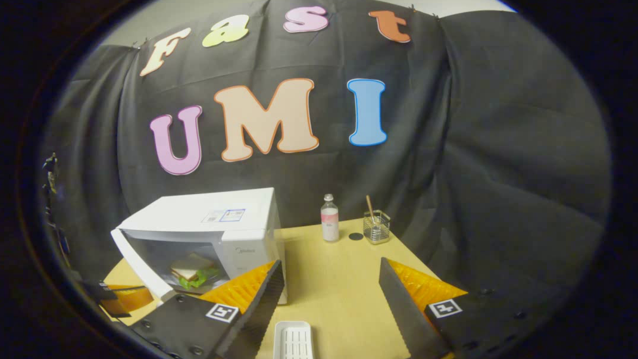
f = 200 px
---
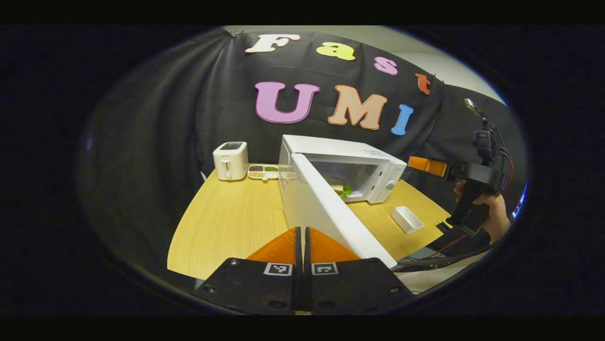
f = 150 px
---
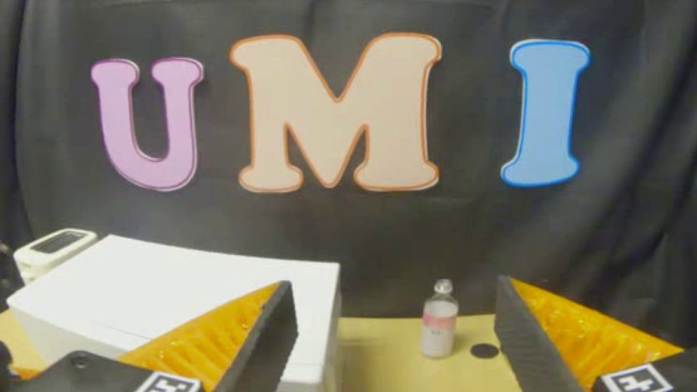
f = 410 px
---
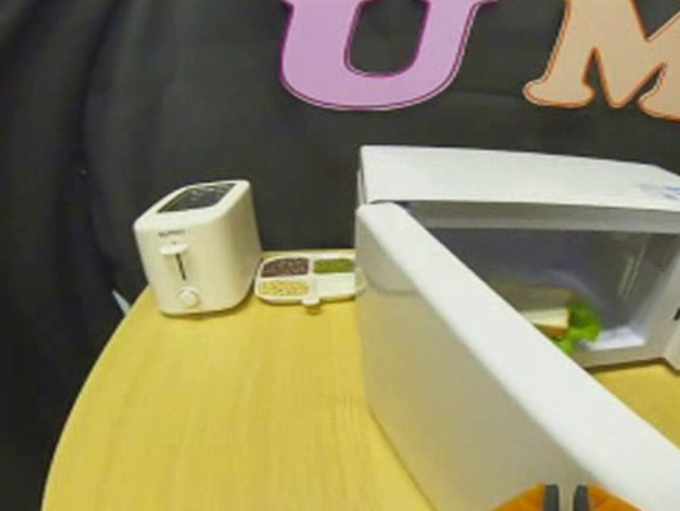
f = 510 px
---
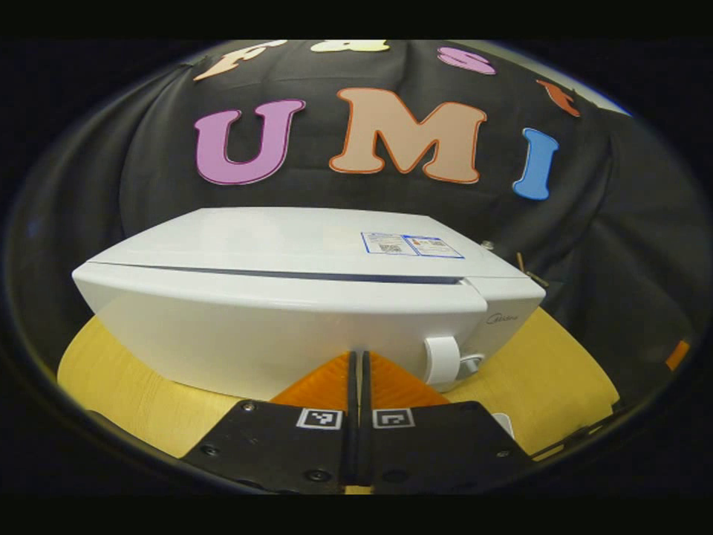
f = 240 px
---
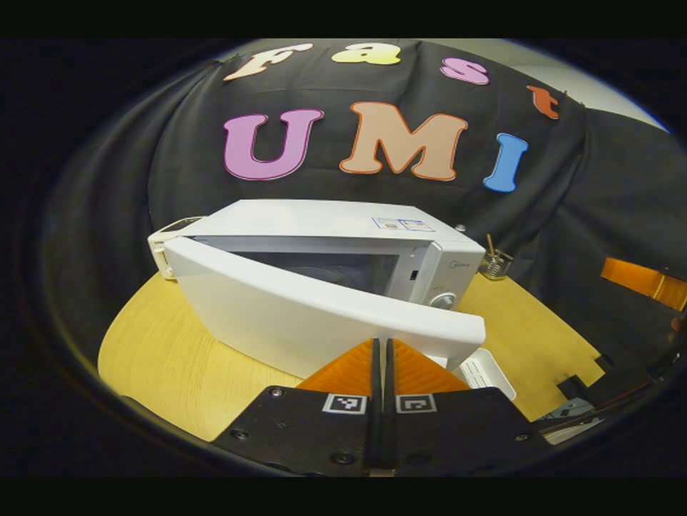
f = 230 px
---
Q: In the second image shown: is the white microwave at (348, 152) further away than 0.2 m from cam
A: yes
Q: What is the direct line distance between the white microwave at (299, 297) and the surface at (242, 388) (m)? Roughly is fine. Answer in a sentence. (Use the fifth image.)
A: As the crow flies, the white microwave at (299, 297) to the surface at (242, 388) is 0.16 m.
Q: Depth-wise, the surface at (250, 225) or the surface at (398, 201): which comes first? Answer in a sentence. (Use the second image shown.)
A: Out of the surface at (250, 225) and the surface at (398, 201), closest to the camera is the surface at (250, 225).
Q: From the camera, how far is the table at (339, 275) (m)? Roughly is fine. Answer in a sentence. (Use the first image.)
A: The table at (339, 275) appears at a camera distance of 0.48 m.
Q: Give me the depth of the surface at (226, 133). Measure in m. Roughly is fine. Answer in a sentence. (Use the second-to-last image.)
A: The surface at (226, 133) sits 0.42 m from the camera.
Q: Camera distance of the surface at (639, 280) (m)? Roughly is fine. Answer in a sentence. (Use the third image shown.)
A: The range from the camera to the surface at (639, 280) is 0.76 m.
